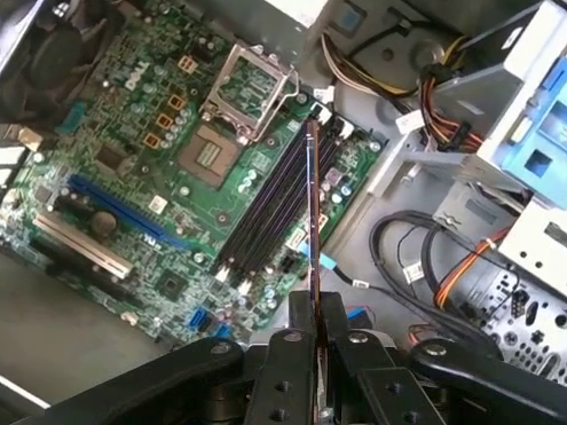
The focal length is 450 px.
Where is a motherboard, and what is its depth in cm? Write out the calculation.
Position in the image: (162, 205)
Endpoints: (108, 308), (267, 58)
Span in the image = √((267 − 108)² + (308 − 58)²) = 296 px
Real span ≈ 24.7 cm
Depth = focal length × real span ÷ span in the image = 450 × 24.7 ÷ 296 = 37.6 cm
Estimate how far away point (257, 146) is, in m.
0.373
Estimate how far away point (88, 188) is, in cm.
36.9
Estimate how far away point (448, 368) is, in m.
0.101
